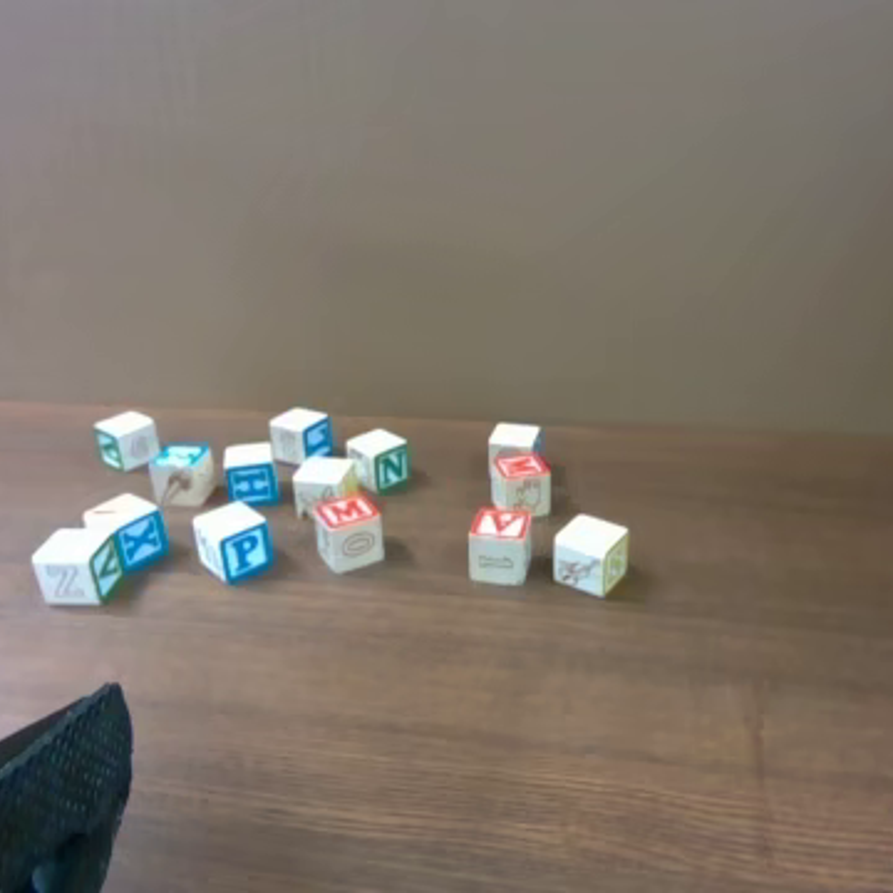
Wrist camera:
(1) What's the sideways correction so the jaws line up with the pale cube located at (x=502, y=529)? Answer in a sentence.
Solution: The left/right displacement of the pale cube located at (x=502, y=529) relative to the tool tip is 0.4 inches left.
(2) What's the sideways correction so the jaws line up with the red-faced cube located at (x=346, y=517)? Answer in a sentence.
Solution: The left/right displacement of the red-faced cube located at (x=346, y=517) relative to the tool tip is 3.8 inches left.
(3) Camera distance of the pale cube located at (x=502, y=529)? Answer in a sentence.
Solution: From where the picture was taken, the pale cube located at (x=502, y=529) is about 17.2 inches away.
(4) how far ahead of the gripper tips is the red-faced cube located at (x=346, y=517) along its axis
Answer in a sentence.
Solution: Along the gripper's pointing direction, the red-faced cube located at (x=346, y=517) lies ahead of the fingertips by 12.5 inches.
